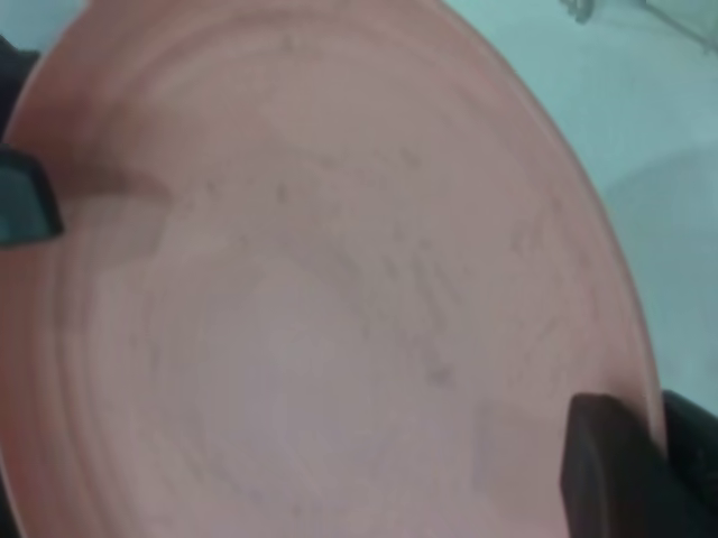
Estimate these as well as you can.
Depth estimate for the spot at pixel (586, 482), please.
I'd estimate 104 mm.

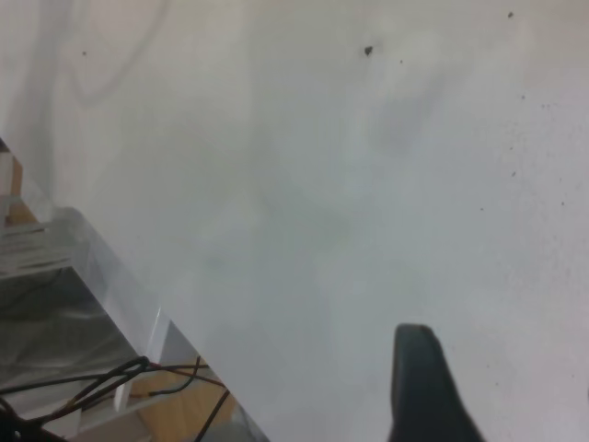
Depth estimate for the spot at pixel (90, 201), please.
I'd estimate 483 mm.

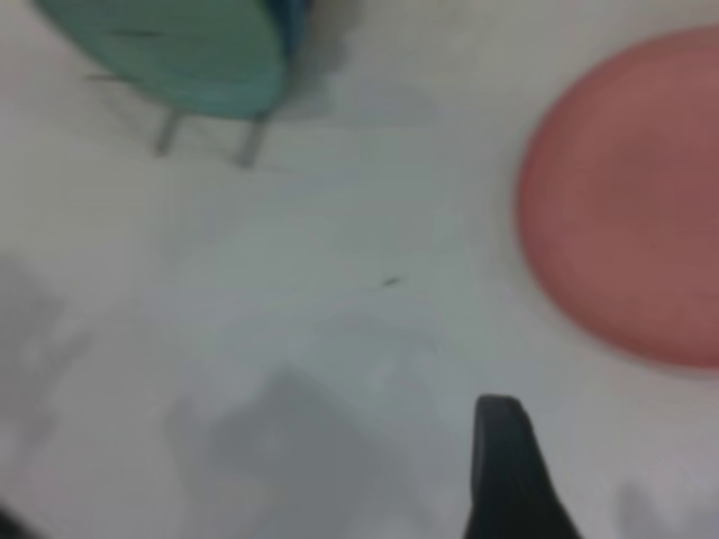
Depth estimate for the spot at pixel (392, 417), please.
I'd estimate 405 mm.

